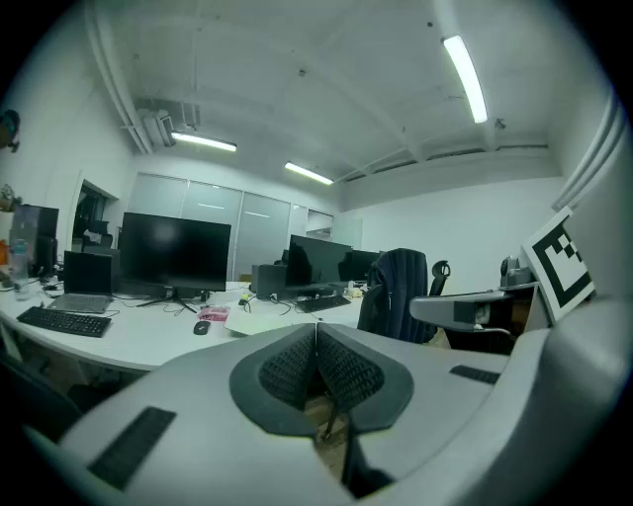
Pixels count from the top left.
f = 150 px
[request] How far away does the point at <424, 215> sit from the point where this was shot?
[reply] 2.93 m.
[request] The point at <254, 118> is how far from the camera?
[reply] 2.38 m.
[request] Do you have the notebook in sight?
[reply] Yes.
